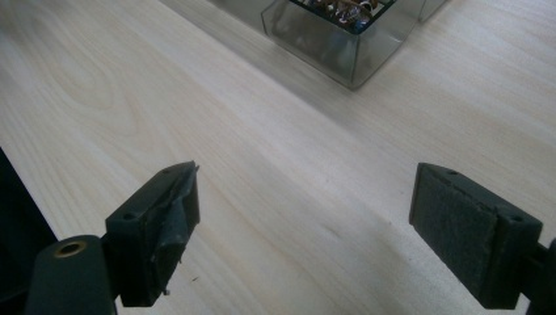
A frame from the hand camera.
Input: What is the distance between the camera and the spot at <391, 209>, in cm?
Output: about 13 cm
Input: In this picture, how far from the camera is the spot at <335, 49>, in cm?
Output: about 13 cm
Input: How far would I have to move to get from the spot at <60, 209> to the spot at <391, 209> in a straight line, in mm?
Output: about 169 mm
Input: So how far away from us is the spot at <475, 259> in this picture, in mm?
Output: about 69 mm
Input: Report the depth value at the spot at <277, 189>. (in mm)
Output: about 139 mm
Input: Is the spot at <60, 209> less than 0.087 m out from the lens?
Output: nope
